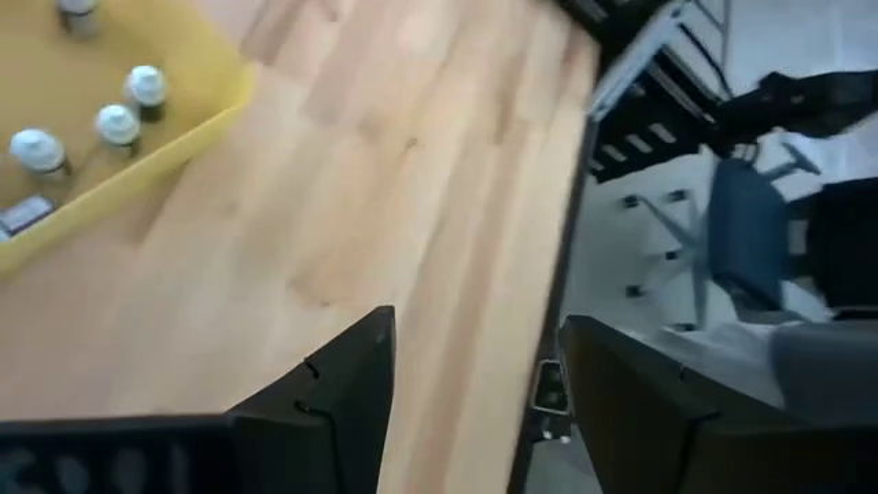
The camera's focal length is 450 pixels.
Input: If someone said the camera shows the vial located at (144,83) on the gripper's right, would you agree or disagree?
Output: disagree
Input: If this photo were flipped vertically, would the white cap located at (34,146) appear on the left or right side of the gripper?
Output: left
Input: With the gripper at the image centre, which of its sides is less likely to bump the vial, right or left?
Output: right
